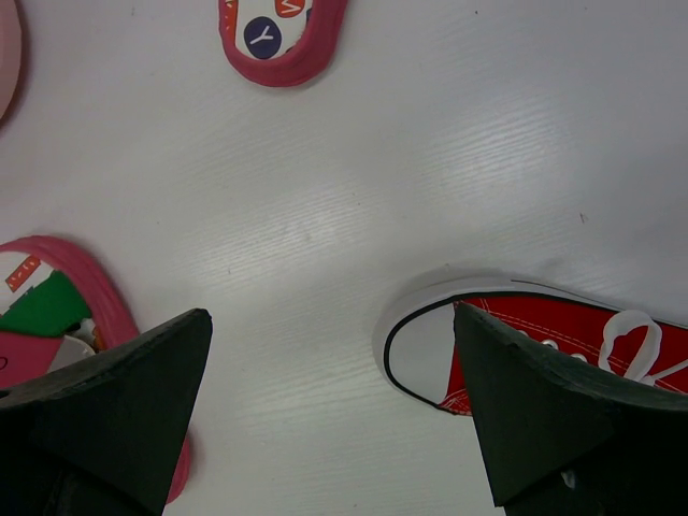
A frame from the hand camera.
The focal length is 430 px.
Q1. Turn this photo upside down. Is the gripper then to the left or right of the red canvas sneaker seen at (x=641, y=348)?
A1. right

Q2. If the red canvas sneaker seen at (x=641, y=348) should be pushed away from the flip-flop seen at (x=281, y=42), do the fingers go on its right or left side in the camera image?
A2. left

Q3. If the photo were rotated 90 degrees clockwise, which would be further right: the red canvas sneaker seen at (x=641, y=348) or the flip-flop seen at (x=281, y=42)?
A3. the flip-flop

